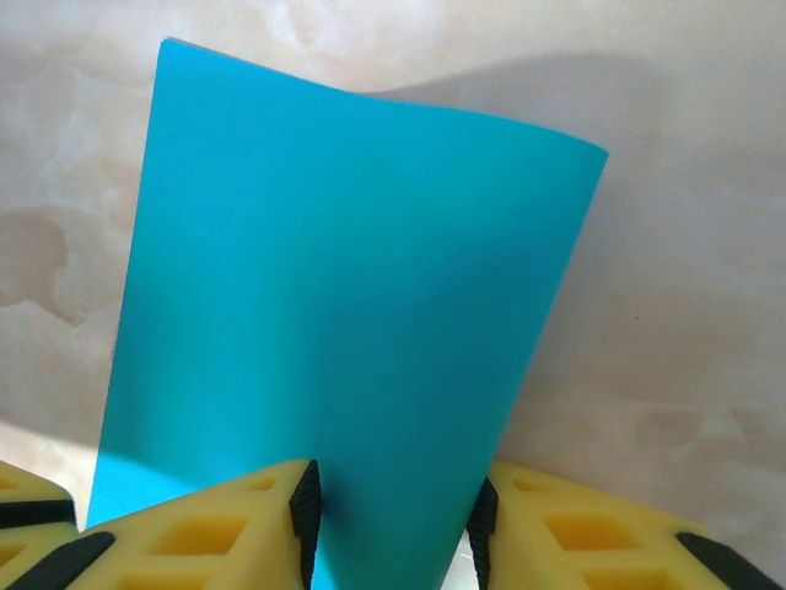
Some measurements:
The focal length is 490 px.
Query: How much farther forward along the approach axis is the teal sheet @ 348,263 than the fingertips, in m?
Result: 0.017 m
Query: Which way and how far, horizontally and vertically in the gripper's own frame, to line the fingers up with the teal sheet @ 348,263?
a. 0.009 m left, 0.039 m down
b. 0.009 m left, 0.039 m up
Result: b.
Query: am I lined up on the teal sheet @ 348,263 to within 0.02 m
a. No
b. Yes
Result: a.
